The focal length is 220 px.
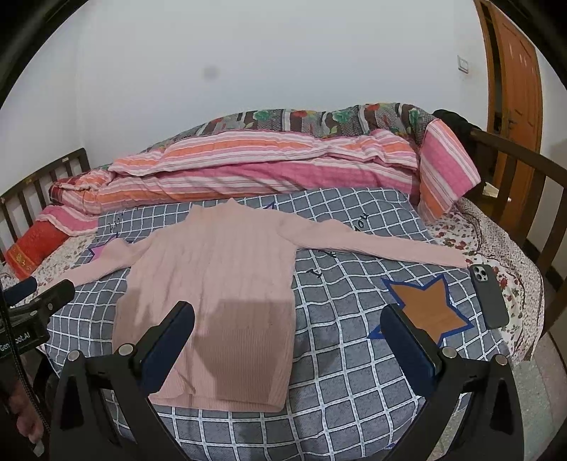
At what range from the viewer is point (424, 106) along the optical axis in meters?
0.631

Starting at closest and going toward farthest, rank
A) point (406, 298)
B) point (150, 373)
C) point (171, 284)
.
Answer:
point (150, 373) → point (406, 298) → point (171, 284)

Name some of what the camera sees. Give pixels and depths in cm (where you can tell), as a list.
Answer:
- dark phone [489,297]
- grey checked blanket [354,354]: 25.4 cm

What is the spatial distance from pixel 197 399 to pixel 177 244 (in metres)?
0.357

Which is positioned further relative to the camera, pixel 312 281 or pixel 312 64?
pixel 312 64

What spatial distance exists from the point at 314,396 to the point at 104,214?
81.6cm

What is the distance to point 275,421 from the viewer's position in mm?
204

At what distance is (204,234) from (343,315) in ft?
1.238

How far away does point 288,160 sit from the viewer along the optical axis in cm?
59.1

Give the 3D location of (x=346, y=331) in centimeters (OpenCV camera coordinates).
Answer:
(8.1, 12.2, 27.5)

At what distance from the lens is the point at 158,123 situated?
737 millimetres

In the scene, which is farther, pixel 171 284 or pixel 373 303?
pixel 171 284

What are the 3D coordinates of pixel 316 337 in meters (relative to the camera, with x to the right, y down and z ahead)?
(0.039, 0.129, 0.275)

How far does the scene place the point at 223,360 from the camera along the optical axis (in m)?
0.251

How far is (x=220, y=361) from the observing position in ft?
0.819

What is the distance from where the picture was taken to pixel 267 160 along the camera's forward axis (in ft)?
1.919

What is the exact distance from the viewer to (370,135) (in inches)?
24.02

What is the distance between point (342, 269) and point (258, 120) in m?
0.580
